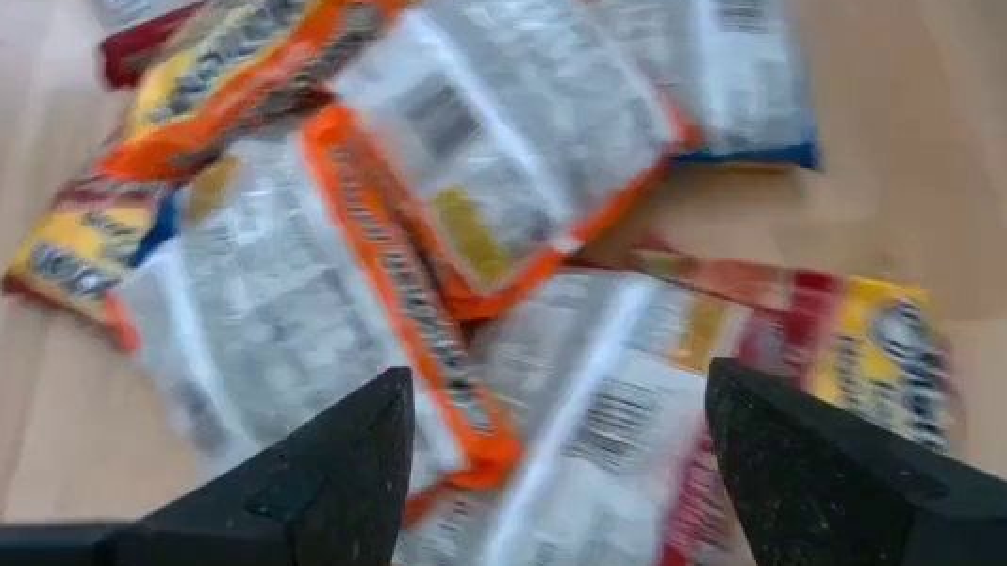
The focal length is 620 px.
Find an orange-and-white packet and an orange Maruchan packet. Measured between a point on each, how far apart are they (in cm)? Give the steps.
Orange-and-white packet: at (521, 123), depth ≈ 22.7 cm
Orange Maruchan packet: at (247, 61), depth ≈ 24.4 cm
Offset across the image ≈ 11.2 cm
Depth offset = 24.4 - 22.7 = 1.7 cm
Total distance = √(offset across the image² + depth offset²) = √(11.2² + 1.7²) = 11.3 cm
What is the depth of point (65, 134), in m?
0.319
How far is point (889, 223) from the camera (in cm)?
25.8
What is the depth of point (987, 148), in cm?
26.7
